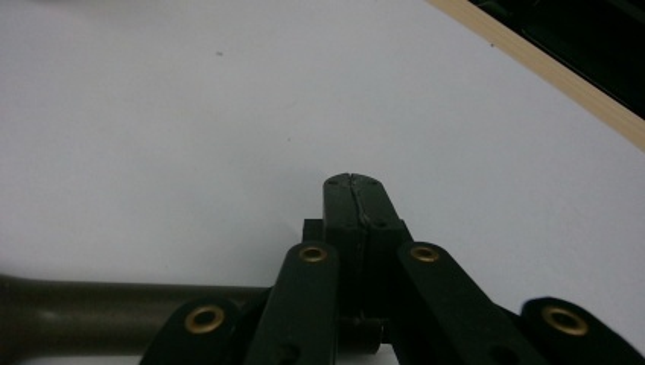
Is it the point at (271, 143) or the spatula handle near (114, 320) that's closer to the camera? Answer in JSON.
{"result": "spatula handle near (114, 320)"}

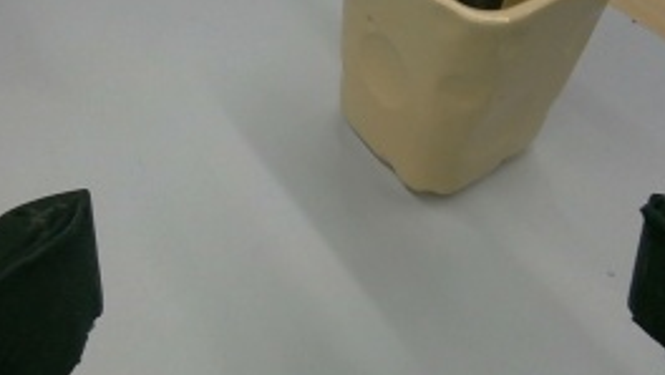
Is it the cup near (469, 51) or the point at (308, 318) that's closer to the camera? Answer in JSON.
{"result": "cup near (469, 51)"}

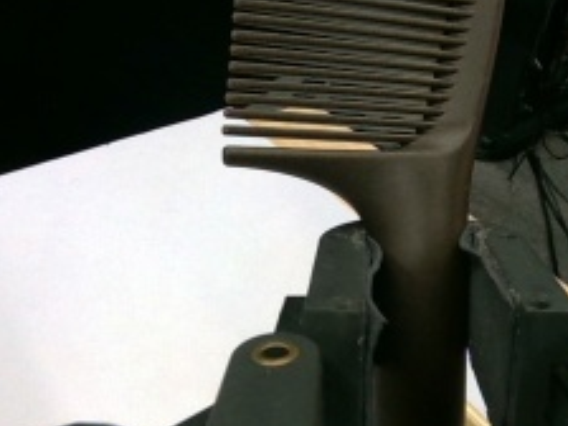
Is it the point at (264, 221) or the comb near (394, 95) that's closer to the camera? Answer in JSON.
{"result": "comb near (394, 95)"}

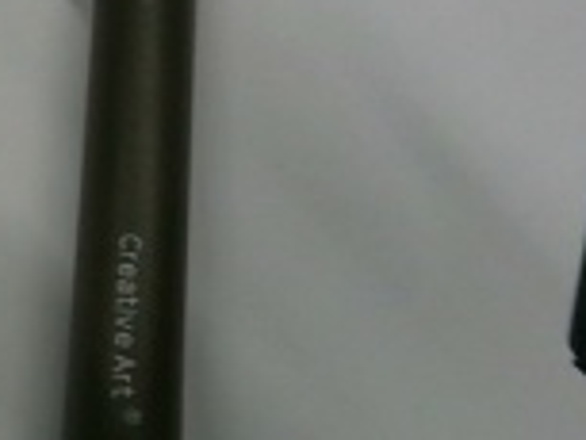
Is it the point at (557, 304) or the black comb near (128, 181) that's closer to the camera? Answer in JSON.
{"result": "black comb near (128, 181)"}

